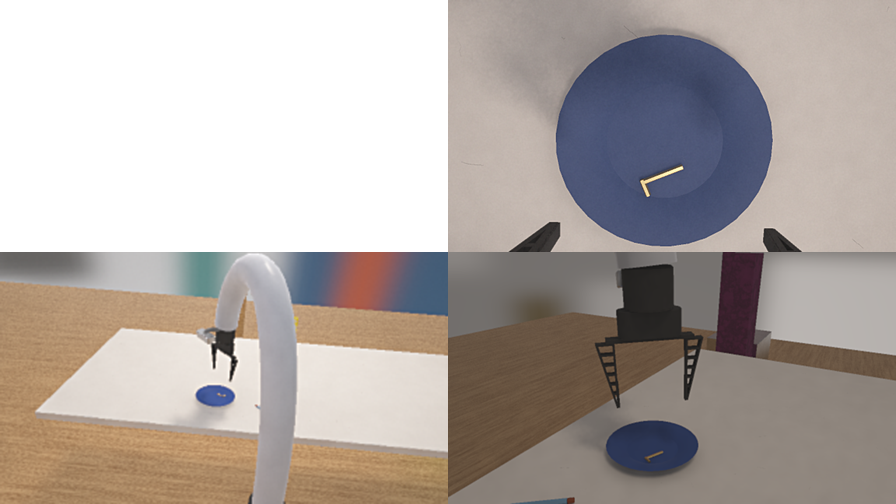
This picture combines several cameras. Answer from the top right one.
**Camera distance of the hex key, in mm? No need to be exact.**
252 millimeters

**For the hex key, what's the left/right correction for the gripper, in mm? No need to be exact.**
left: 4 millimeters

